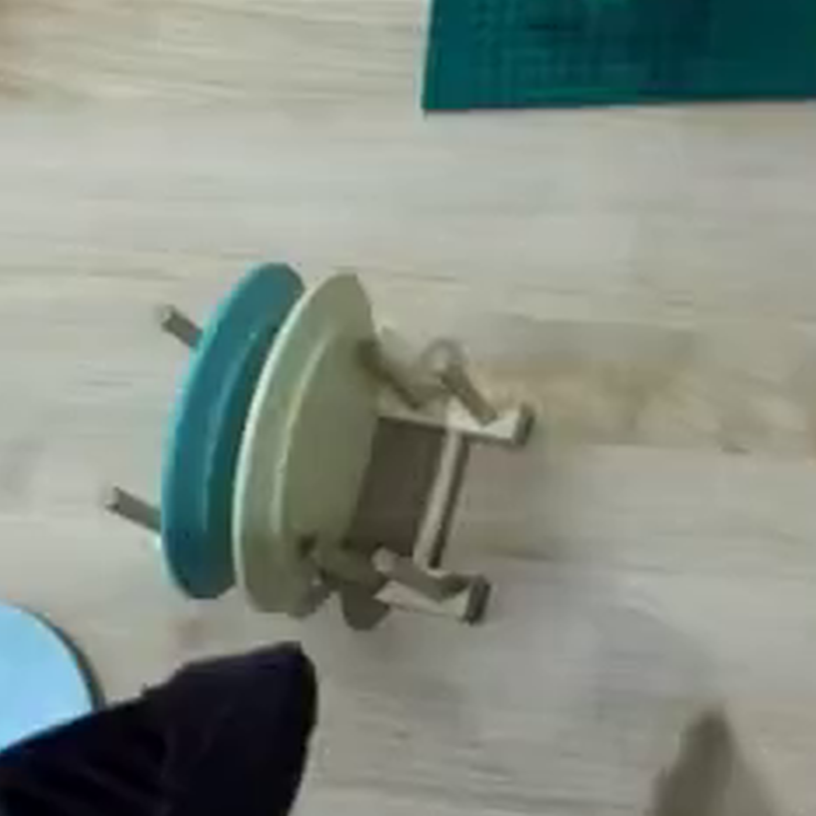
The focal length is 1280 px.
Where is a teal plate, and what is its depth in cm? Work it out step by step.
Position in the image: (243, 330)
Edge pixels: (181, 586), (259, 266)
Size in the image = sqrt((259 - 181)**2 + (586 - 266)**2) = 329 px
Actual size ~ 10.3 cm
Depth = focal length * actual size / size in the image = 1280 * 10.3 / 329 = 40.1 cm
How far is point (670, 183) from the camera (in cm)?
49.2
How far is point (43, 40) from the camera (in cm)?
55.9
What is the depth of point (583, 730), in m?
0.459
